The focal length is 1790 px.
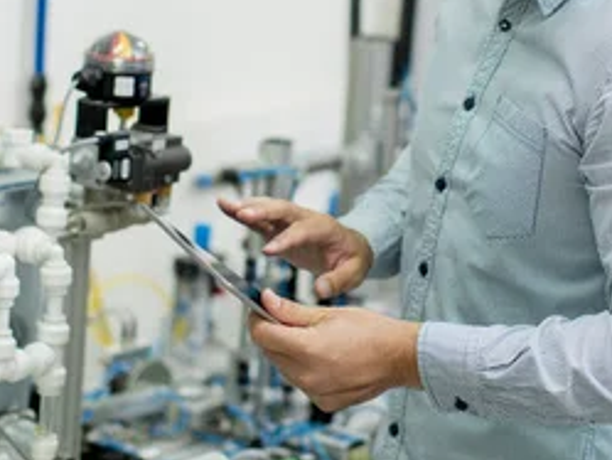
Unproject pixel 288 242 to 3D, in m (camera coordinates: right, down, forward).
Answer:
(-0.02, 0.01, 1.93)

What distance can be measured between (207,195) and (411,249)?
4.77 ft

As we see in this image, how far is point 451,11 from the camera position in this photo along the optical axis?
1987 mm

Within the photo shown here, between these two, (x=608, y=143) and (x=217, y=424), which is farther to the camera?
(x=217, y=424)

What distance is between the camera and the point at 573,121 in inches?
66.9

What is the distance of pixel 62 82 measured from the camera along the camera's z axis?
303cm

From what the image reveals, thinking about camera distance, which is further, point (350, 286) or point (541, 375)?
point (350, 286)

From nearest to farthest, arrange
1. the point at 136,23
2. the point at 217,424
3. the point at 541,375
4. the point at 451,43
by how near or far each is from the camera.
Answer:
the point at 541,375 < the point at 451,43 < the point at 217,424 < the point at 136,23

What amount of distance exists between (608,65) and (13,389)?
40.1 inches

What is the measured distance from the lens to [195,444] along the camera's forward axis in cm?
255

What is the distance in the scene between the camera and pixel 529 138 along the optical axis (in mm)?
1743

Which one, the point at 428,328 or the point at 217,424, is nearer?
the point at 428,328

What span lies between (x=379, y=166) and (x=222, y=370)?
42 cm

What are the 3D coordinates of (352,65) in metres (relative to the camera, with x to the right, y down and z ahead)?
(0.08, -0.27, 2.96)

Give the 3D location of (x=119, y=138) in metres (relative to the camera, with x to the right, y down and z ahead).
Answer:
(-0.21, -0.10, 2.04)

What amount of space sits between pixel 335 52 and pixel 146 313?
28.9 inches

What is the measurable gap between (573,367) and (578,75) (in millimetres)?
291

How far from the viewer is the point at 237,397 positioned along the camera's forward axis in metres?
2.63

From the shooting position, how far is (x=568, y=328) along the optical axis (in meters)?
1.63

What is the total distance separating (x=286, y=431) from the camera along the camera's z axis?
2.58 meters

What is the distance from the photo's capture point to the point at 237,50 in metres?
3.41

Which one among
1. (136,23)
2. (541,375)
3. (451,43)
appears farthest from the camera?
(136,23)

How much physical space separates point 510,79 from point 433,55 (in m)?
0.19
